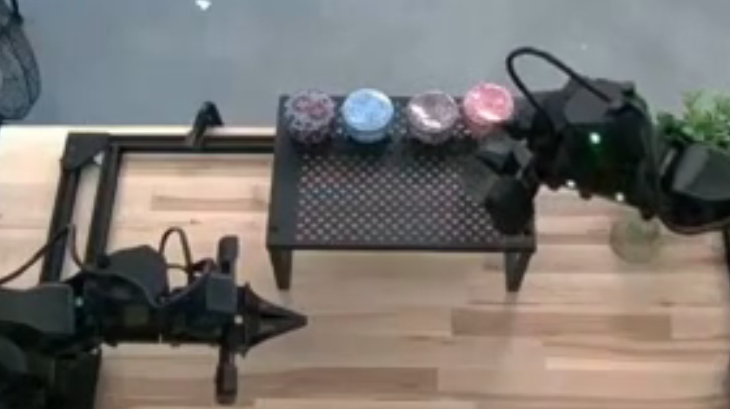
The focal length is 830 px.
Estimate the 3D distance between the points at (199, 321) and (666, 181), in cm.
47.8
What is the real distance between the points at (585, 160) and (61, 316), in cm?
55.1
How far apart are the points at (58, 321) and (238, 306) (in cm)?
18.3
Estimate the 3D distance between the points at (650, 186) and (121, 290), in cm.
50.9
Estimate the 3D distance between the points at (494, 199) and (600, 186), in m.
0.11
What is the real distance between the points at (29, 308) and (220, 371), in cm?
19.6
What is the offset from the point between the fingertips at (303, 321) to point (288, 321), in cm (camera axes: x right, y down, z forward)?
-1.6, -0.1, -1.4
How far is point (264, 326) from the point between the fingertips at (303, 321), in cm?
4.9
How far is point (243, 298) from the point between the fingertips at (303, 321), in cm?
7.2
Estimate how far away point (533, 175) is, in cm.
88.3
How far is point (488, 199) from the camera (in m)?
0.86
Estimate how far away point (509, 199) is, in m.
0.85
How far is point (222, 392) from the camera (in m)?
0.85
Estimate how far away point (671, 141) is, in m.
0.79
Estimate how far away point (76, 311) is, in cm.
85.0
